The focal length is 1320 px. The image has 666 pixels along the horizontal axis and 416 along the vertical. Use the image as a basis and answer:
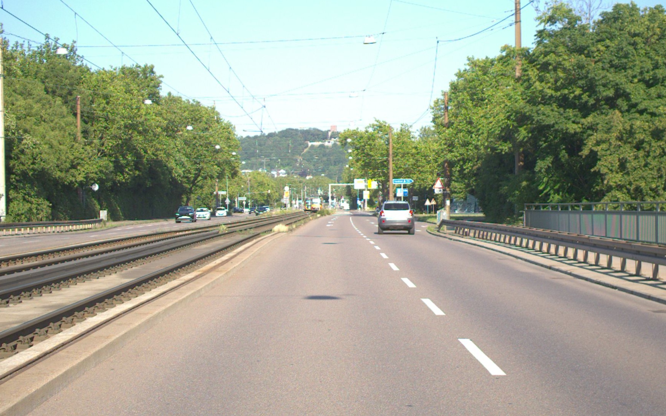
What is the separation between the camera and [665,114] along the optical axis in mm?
57164

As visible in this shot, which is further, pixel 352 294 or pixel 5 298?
pixel 352 294

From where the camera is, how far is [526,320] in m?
16.5

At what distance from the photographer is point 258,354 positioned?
12.7m

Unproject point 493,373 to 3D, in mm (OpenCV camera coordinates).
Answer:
(1401, 1435, 11467)

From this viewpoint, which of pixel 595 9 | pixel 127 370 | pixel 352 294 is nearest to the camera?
pixel 127 370

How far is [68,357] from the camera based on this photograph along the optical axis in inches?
441

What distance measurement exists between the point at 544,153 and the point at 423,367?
63848mm

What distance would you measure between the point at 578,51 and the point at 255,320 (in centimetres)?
4587

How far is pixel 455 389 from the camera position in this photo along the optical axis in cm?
1056

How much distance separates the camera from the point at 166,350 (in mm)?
13016

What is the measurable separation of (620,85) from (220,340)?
4713 cm

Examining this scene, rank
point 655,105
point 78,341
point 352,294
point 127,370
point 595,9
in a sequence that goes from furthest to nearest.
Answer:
point 595,9 → point 655,105 → point 352,294 → point 78,341 → point 127,370

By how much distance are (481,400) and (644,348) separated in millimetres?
4211

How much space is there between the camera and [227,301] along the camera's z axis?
62.6ft

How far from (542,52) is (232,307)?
48.8 metres

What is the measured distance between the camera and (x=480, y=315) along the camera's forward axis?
676 inches

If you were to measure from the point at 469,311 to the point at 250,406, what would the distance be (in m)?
8.49

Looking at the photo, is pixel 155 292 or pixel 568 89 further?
pixel 568 89

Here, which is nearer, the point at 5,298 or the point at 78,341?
the point at 78,341

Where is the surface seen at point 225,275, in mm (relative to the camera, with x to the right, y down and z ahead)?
(-1920, 1207, 23584)

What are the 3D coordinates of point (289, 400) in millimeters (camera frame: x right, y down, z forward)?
(-325, 1437, 9903)

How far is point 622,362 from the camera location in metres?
12.4
